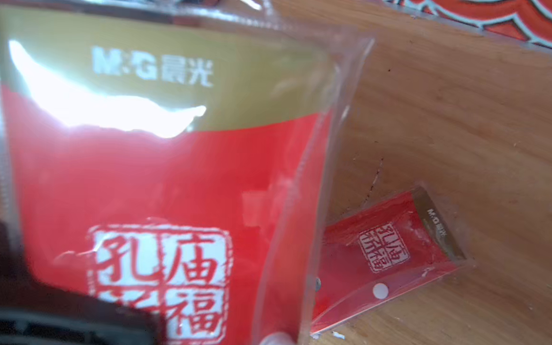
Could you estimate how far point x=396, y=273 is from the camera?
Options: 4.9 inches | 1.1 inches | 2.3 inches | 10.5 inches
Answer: 10.5 inches
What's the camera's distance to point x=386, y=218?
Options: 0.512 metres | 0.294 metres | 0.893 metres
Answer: 0.294 metres
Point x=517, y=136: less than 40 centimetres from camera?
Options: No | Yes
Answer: Yes
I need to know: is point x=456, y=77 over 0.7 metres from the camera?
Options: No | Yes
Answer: No
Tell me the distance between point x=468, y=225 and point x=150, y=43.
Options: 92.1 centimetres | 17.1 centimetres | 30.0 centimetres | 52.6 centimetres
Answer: 30.0 centimetres
